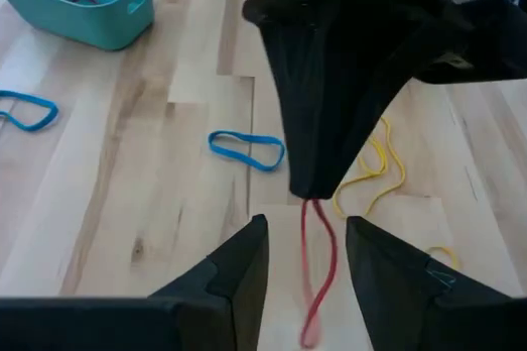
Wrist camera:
Determine the vertical component, in the gripper camera image, of the teal basket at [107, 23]'s offset from the gripper's pointing line.
(A) 85 mm down (B) 85 mm up
-> B
what's the forward distance to the teal basket from the fingertips along the gripper's axis
(A) 504 mm (B) 972 mm (C) 262 mm (D) 136 mm
-> C
Relative to my gripper, is the teal basket on the left or the right?
(A) right (B) left
-> B
